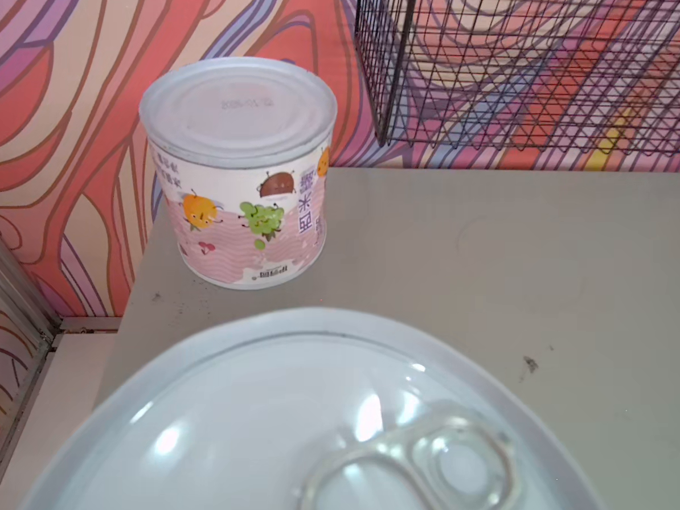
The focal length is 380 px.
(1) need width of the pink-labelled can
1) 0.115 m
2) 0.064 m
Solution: 2) 0.064 m
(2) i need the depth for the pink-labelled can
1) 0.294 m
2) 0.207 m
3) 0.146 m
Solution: 3) 0.146 m
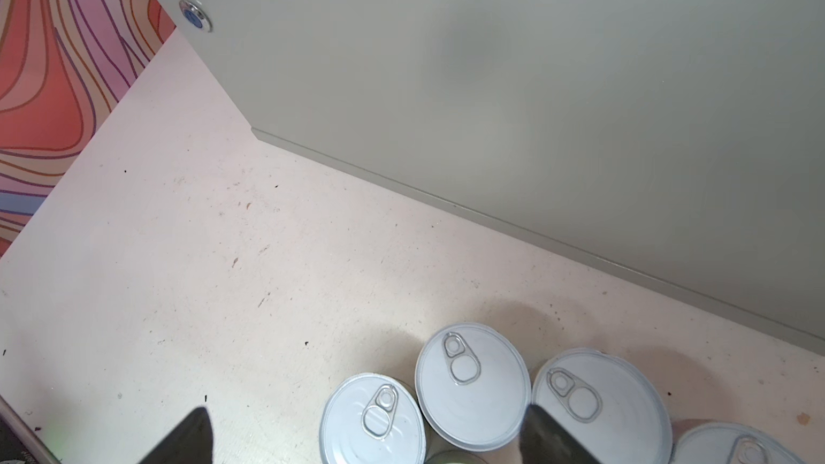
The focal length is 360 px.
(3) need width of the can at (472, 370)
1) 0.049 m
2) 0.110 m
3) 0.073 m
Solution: 3) 0.073 m
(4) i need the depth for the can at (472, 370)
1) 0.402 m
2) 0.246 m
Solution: 2) 0.246 m
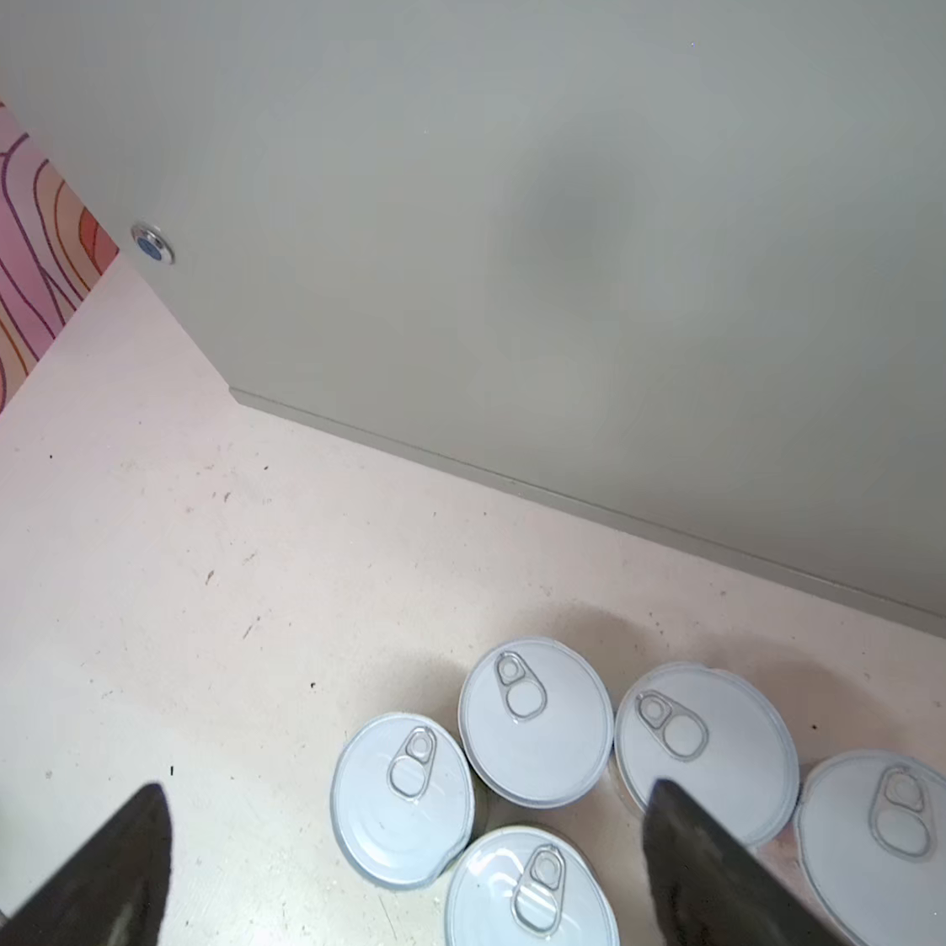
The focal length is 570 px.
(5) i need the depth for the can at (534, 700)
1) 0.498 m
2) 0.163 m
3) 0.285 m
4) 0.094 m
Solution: 3) 0.285 m
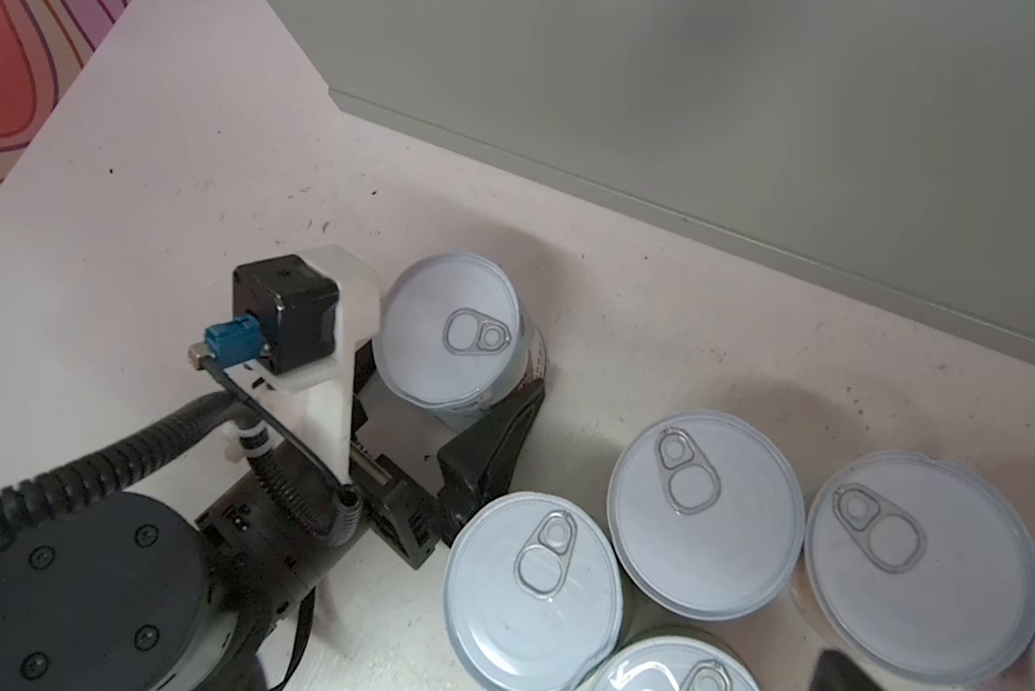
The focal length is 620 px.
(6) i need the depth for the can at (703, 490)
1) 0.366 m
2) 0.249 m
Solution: 2) 0.249 m
